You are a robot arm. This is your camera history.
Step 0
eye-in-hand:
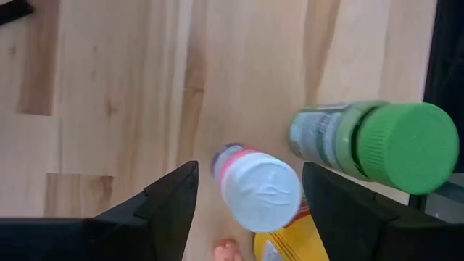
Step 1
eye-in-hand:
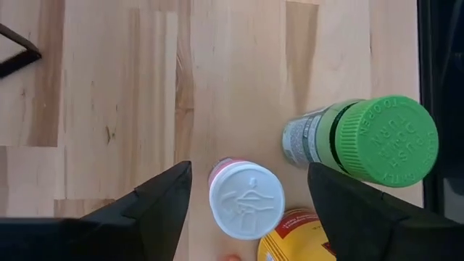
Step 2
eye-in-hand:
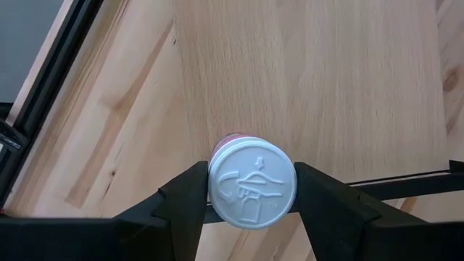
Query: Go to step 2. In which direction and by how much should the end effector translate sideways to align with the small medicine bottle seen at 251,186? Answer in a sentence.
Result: The horizontal offset in the image from the tool tip to the small medicine bottle seen at 251,186 is 0.1 inches left.
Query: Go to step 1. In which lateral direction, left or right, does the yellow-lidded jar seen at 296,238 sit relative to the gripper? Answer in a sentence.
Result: Horizontally, the yellow-lidded jar seen at 296,238 is offset from the gripper to the right.
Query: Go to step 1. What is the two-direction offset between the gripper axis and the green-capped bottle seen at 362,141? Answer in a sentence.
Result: In the plane perpendicular to the gripper's axis, the tool must move to align with the green-capped bottle seen at 362,141 by 2.0 inches right and 0.6 inches up.
